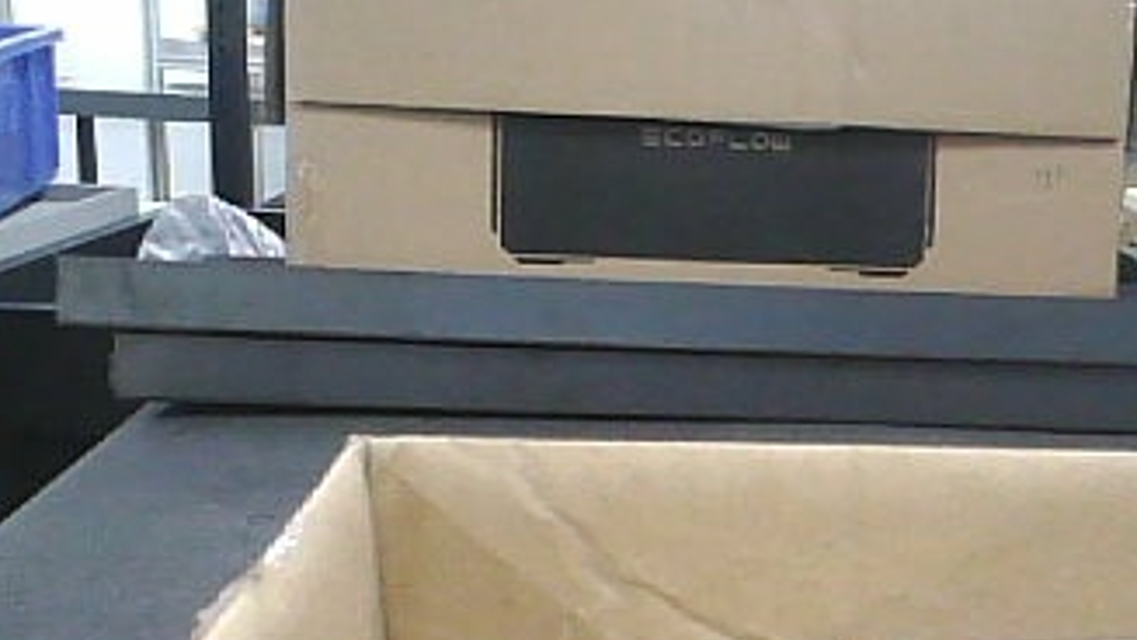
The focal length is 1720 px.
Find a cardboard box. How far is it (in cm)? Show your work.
Position in the image: (558, 67)
Opposite edges: (289, 58), (1133, 98)
Size in pixels = sqrt((1133 - 289)^2 + (98 - 58)^2) = 845 px
Real size ≈ 48.9 cm
Depth = focal length * real size / size in pixels = 1720 * 48.9 / 845 = 99.5 cm
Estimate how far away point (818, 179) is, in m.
1.02
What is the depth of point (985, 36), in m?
0.99
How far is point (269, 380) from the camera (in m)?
0.91
